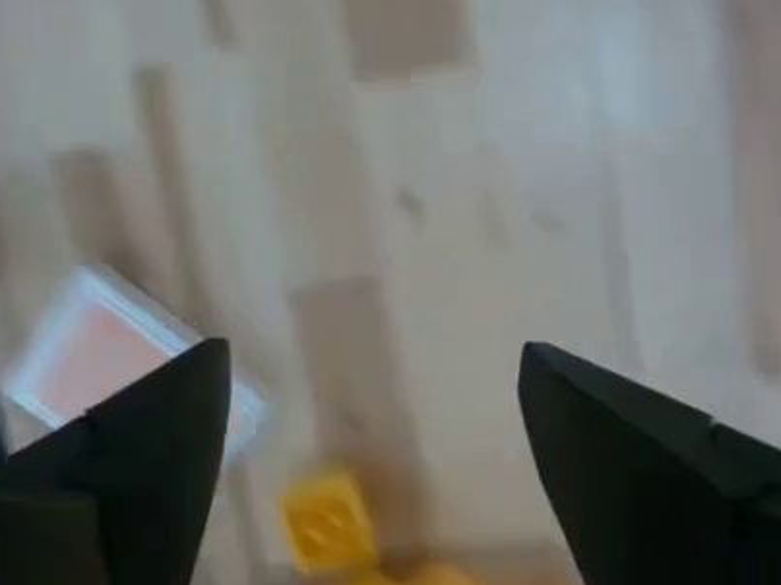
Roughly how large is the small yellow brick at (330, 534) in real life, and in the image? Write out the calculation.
Real span ≈ 3.6 cm
Opposite edges: (314, 479), (340, 568)
Apparent span = √((340 − 314)² + (568 − 479)²) = 93 px
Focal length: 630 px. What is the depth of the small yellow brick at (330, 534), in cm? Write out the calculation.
Depth = focal length × real span / apparent span = 630 × 3.6 / 93 = 24.4 cm
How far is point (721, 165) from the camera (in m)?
0.236
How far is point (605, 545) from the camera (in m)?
0.080
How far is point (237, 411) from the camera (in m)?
0.252
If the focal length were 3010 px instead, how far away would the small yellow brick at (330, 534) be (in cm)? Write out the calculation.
Depth = focal length × real span / apparent span = 3010 × 3.6 / 93 = 116.5 cm
